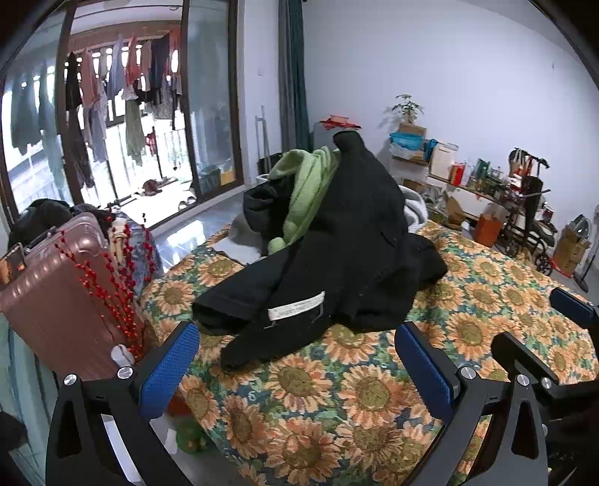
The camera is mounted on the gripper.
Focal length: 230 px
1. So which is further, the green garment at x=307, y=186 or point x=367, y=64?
Point x=367, y=64, it's more distant.
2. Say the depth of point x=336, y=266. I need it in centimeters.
Roughly 25.1 centimeters.
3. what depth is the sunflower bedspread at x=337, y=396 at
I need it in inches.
The sunflower bedspread at x=337, y=396 sits about 7.9 inches away.
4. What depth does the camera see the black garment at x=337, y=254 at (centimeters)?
It's about 25.6 centimeters away.
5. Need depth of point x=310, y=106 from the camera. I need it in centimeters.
It's roughly 235.1 centimeters from the lens.
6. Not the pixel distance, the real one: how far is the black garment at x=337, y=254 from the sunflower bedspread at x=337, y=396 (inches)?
Approximately 6.1 inches.
